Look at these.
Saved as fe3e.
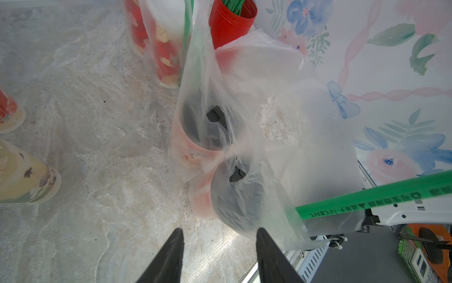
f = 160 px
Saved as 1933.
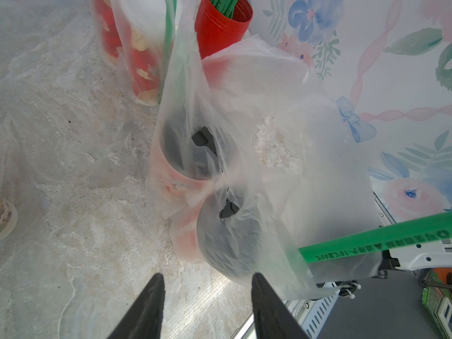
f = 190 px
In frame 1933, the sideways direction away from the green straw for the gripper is left.
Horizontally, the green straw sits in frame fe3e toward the right.
